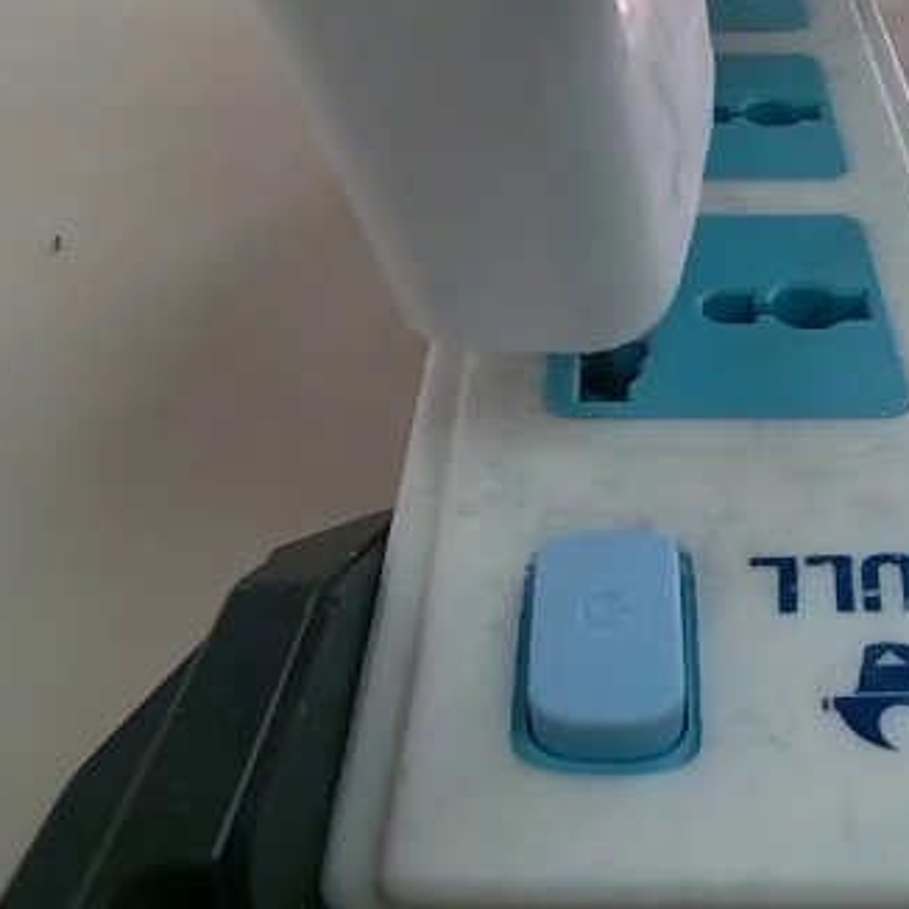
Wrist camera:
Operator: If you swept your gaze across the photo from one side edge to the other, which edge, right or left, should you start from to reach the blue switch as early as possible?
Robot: Right.
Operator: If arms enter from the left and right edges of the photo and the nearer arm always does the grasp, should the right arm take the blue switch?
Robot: Yes.
